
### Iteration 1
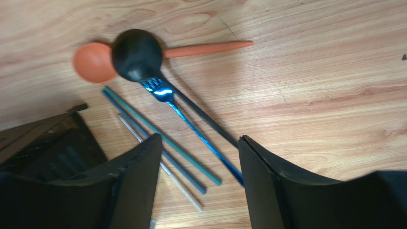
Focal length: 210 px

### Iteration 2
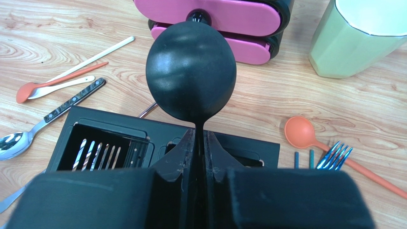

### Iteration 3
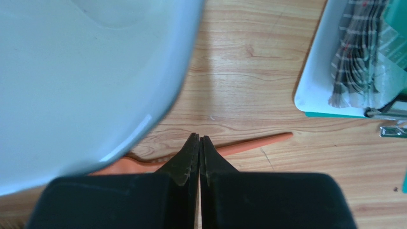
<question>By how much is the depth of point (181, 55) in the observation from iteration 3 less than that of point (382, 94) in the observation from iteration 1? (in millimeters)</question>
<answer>72 mm</answer>

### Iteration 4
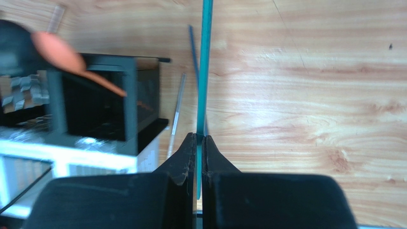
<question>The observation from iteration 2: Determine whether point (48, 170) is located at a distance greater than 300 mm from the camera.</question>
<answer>no</answer>
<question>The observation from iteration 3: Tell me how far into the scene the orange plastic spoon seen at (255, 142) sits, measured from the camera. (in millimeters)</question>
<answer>178 mm</answer>
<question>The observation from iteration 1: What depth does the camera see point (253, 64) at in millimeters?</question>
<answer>207 mm</answer>
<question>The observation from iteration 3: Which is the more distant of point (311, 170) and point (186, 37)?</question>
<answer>point (311, 170)</answer>
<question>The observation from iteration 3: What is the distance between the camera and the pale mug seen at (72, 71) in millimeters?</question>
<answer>138 mm</answer>
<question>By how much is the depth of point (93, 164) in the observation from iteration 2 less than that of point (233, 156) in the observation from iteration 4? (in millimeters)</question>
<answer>148 mm</answer>
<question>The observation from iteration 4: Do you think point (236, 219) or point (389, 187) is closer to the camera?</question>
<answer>point (236, 219)</answer>
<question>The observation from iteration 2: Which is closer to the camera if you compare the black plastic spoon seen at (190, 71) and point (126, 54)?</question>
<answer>the black plastic spoon seen at (190, 71)</answer>
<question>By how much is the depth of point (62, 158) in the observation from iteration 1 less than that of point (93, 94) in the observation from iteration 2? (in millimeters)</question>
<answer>135 mm</answer>
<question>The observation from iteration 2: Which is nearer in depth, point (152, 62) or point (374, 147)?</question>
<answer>point (152, 62)</answer>
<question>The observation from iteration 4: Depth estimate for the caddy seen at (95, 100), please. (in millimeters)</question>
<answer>289 mm</answer>
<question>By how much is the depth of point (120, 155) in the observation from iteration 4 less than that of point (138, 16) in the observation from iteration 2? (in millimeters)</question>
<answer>152 mm</answer>
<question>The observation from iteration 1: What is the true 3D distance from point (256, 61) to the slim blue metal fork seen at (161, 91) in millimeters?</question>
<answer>103 mm</answer>
